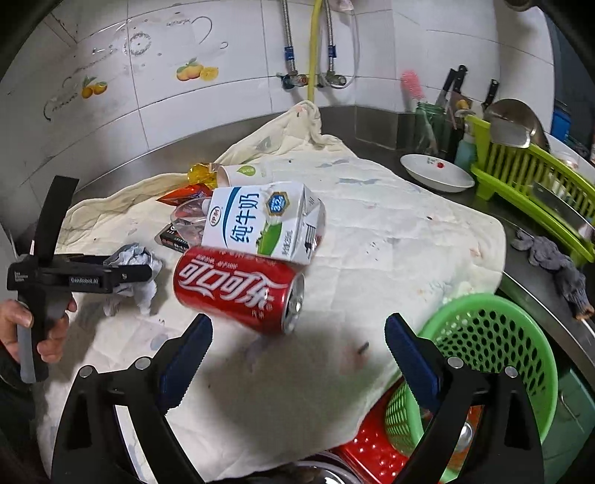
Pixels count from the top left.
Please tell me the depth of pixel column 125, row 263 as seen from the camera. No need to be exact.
0.21 m
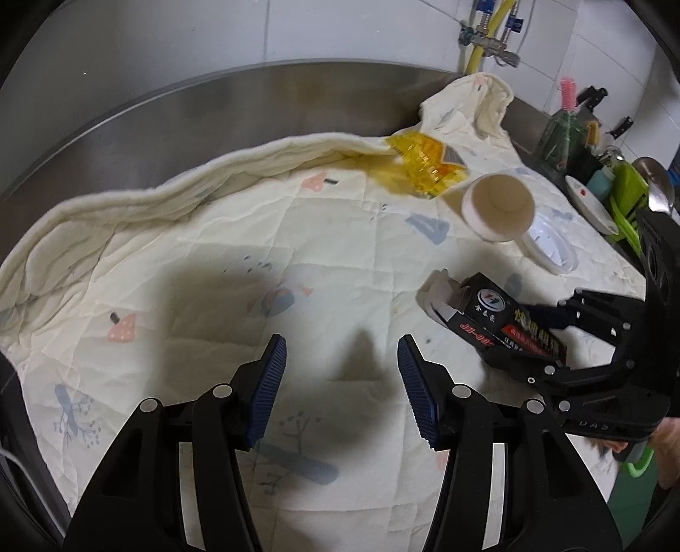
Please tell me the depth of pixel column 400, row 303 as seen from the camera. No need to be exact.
0.17 m
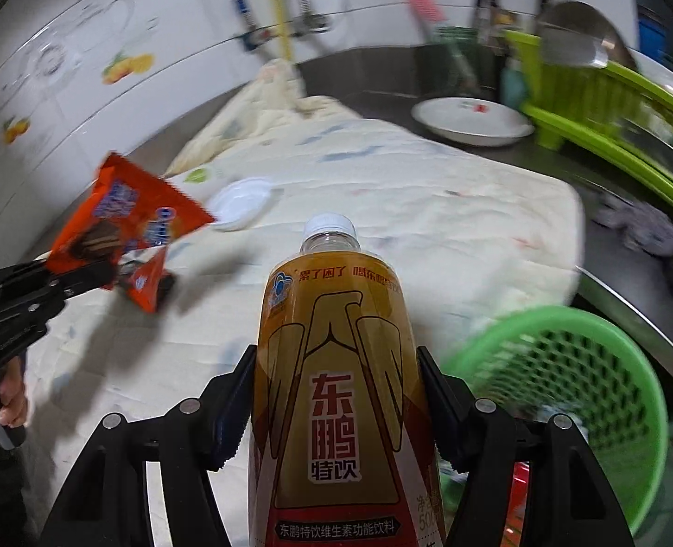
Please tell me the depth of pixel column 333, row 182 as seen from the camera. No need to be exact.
0.32 m
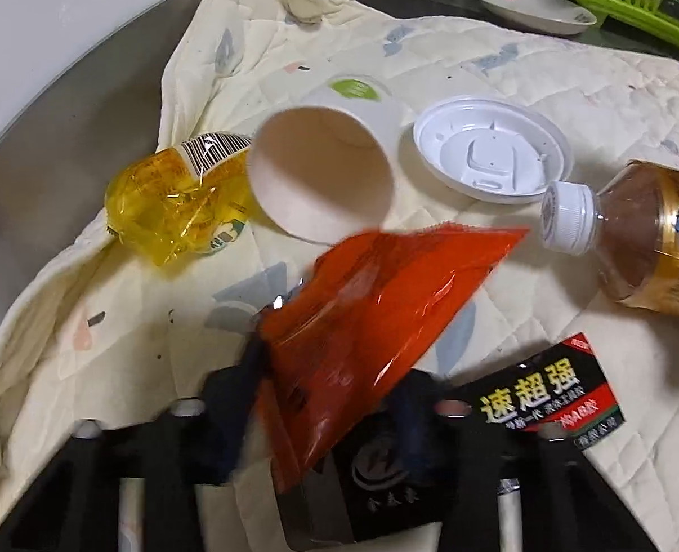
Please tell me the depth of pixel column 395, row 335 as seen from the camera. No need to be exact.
0.09 m
